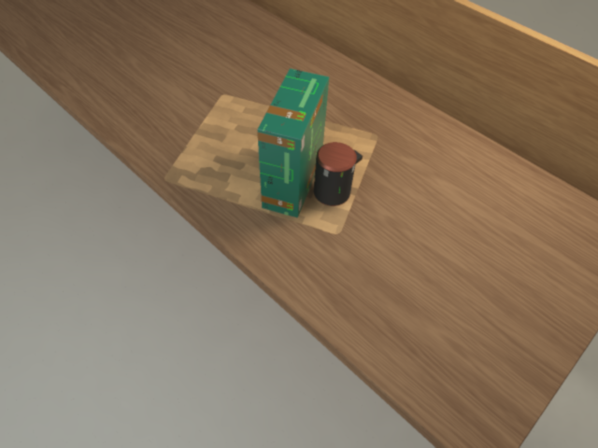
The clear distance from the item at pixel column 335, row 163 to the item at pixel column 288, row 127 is 0.008 m.
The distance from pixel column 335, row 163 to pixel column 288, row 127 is 0.135 m.
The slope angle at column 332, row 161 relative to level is 1°.
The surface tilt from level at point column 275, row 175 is 90°.
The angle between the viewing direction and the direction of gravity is 36°.
